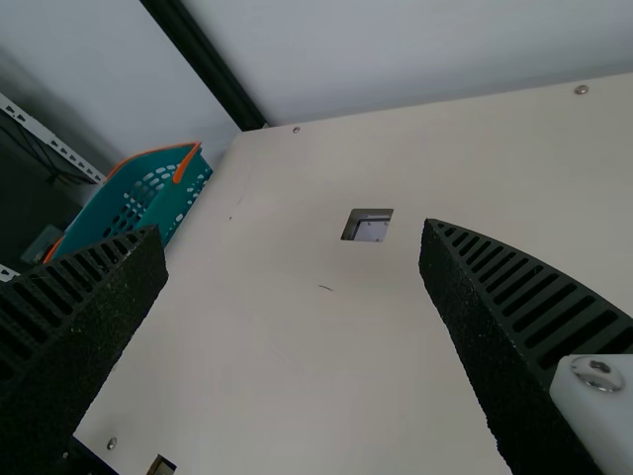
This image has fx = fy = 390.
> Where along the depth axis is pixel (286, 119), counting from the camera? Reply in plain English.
The z-distance from the camera to pixel (286, 119) is 80.2 centimeters.
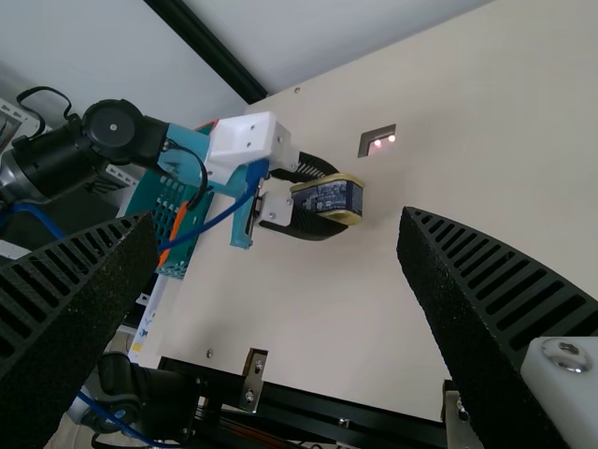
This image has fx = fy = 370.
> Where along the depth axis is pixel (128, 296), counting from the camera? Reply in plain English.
The z-distance from the camera to pixel (128, 296) is 10.4 centimeters.
